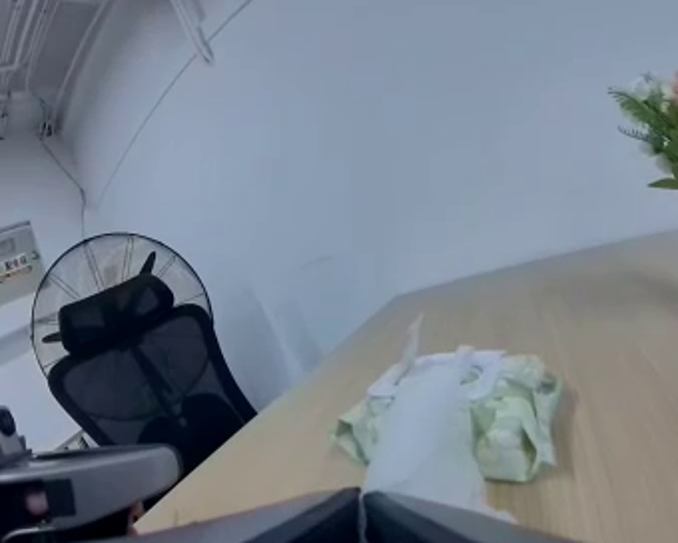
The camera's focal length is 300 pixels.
### Point to the pack.
x=513, y=420

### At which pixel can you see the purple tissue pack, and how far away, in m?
This image doesn't seem to have a purple tissue pack in it.

